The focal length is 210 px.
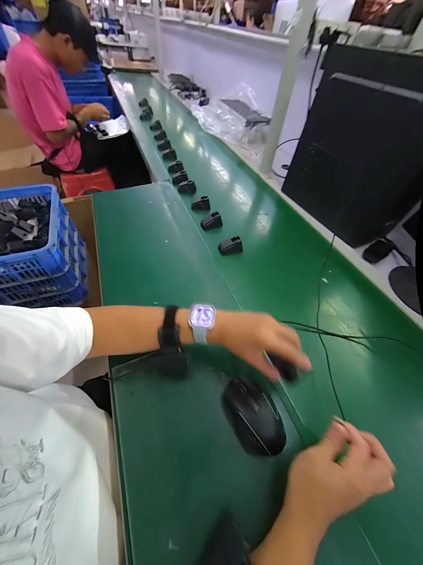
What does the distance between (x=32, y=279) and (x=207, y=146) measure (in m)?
1.206

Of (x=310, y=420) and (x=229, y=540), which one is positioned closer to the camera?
(x=229, y=540)

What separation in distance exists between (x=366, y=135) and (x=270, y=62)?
879mm

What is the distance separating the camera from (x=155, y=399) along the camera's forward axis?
570mm

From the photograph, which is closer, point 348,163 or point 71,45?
point 348,163

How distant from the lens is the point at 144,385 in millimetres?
593

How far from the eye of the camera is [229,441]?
0.471 meters

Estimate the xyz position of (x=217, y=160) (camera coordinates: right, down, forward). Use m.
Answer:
(0.039, -0.760, 1.299)

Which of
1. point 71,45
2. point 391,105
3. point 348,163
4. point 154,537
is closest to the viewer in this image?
point 154,537

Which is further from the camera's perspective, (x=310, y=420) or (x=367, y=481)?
(x=310, y=420)

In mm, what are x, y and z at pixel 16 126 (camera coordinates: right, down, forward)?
(-1659, -1326, 1763)

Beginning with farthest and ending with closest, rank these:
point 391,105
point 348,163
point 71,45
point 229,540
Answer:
point 71,45, point 348,163, point 391,105, point 229,540

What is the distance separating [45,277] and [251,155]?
103.9 cm

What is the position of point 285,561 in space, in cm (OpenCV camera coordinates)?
(8.0, 30.1, 22.4)

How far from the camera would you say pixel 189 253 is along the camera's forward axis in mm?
683

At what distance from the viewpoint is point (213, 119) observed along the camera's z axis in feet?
4.101

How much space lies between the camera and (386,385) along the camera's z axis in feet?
1.483

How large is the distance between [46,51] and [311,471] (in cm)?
178.0

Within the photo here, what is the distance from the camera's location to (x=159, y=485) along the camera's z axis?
40.8cm

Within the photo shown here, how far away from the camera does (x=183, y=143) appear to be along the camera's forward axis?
1.414 m

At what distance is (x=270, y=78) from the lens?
1159 mm

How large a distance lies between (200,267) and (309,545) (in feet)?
1.924

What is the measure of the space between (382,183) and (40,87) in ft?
4.966
